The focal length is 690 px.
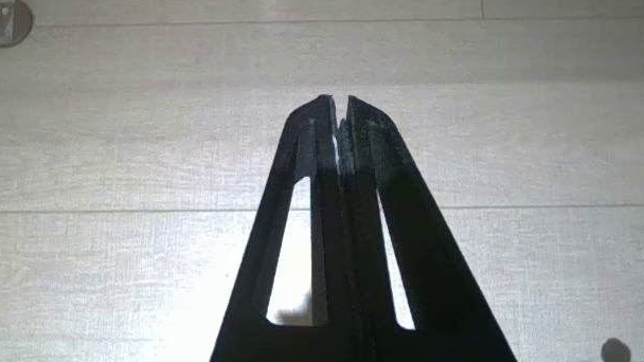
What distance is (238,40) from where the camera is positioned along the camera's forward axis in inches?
27.50

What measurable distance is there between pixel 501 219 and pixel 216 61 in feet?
1.048

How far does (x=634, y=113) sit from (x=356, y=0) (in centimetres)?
29.8

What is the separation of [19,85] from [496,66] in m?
0.484

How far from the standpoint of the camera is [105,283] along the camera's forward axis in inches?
25.14

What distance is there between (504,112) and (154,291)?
0.381m

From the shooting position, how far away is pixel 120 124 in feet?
2.213

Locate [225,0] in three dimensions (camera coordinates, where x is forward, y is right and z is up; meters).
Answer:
(0.708, -0.102, 0.189)

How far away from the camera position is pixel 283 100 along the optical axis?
0.687 metres

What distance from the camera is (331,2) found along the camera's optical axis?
711 millimetres

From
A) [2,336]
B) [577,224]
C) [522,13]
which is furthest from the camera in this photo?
[522,13]

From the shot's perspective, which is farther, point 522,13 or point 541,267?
point 522,13

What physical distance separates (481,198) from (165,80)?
13.07 inches

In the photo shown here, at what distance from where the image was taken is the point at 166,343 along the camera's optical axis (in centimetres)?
62.8

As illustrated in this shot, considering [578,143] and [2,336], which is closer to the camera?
[2,336]

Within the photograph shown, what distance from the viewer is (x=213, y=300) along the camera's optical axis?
640mm

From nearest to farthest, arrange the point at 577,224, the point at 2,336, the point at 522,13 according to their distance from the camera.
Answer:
the point at 2,336 → the point at 577,224 → the point at 522,13

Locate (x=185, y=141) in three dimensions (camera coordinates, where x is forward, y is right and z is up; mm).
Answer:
(673, -135, 40)

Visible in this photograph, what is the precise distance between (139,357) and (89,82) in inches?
10.90

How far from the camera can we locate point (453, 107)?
0.690m

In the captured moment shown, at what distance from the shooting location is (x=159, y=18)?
2.301 ft

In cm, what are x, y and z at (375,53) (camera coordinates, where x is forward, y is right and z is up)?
(70.0, 5.3, 13.0)

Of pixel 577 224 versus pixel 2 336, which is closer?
pixel 2 336
